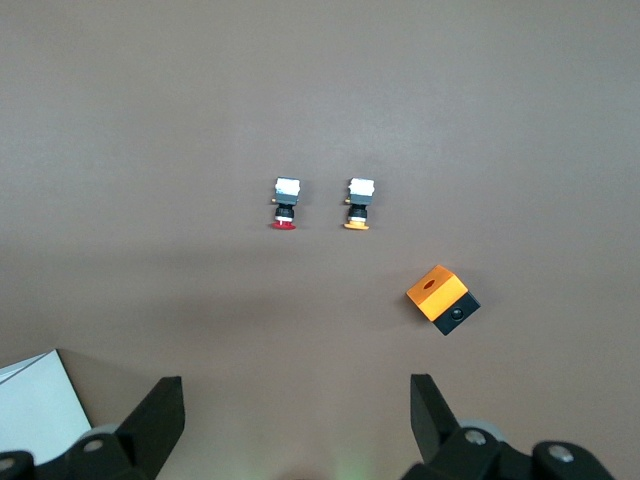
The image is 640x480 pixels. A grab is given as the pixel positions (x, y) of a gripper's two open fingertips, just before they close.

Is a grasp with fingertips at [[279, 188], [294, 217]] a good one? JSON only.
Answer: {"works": false, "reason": "finger_hits_object"}

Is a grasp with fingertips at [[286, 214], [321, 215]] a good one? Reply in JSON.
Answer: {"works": false, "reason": "finger_hits_object"}

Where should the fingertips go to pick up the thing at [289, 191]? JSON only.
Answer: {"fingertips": [[270, 202], [303, 204]]}

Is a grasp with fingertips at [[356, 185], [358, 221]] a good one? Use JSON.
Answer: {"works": false, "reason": "too_narrow"}

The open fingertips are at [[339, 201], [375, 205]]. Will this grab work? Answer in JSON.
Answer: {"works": true}

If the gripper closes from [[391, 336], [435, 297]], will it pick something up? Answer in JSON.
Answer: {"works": false, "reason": "finger_hits_object"}

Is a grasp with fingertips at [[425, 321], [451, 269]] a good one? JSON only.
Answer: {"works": true}

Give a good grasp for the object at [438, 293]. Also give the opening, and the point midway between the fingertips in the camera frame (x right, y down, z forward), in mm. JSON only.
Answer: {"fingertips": [[420, 319], [465, 281]], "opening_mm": 90, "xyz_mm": [187, 91, 599]}

